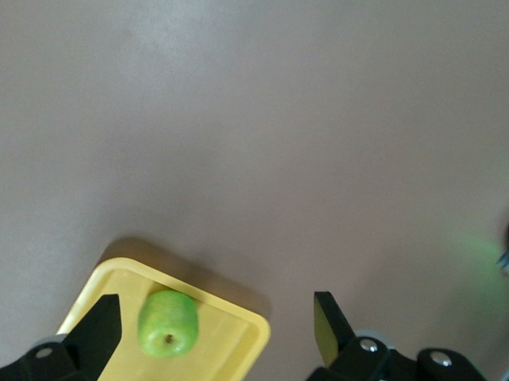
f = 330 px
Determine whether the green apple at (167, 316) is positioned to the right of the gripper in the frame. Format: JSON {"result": false}
